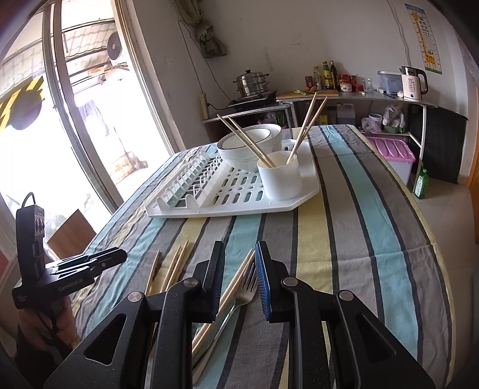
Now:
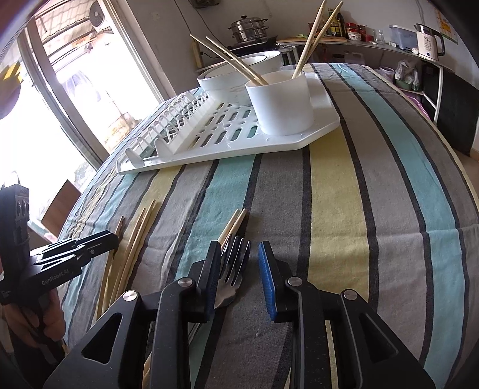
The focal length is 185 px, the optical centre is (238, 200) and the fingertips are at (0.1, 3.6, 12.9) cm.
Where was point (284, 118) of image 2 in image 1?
[282, 188]
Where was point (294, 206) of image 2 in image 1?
[286, 246]
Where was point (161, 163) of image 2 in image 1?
[190, 214]
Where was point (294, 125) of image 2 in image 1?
[288, 193]
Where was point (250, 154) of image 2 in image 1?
[258, 213]
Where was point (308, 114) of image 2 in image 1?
[298, 184]
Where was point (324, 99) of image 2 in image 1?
[310, 168]
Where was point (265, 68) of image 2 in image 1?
[269, 144]
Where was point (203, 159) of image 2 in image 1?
[224, 215]
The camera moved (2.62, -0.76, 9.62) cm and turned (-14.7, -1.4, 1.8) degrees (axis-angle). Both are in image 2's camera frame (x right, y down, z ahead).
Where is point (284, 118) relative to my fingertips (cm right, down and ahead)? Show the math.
Same point in image 1: (282, 188)
Lens distortion: too large to triangulate
Depth ≈ 17.0 cm
Right of the camera ≈ 4.7 cm
Down from the camera ≈ -8.4 cm
From the fingertips = (right, down, depth) − fingertips = (4.7, -8.4, 17.0) − (0.1, 3.6, 12.9) = (4.6, -12.0, 4.1) cm
Between the fingers? no
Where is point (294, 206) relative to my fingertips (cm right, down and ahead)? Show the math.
Same point in image 1: (286, 246)
Lens distortion: too large to triangulate
Depth ≈ 14.4 cm
Right of the camera ≈ 4.5 cm
Down from the camera ≈ 0.4 cm
From the fingertips = (right, down, depth) − fingertips = (4.5, 0.4, 14.4) − (0.1, 3.6, 12.9) = (4.4, -3.2, 1.5) cm
Between the fingers? no
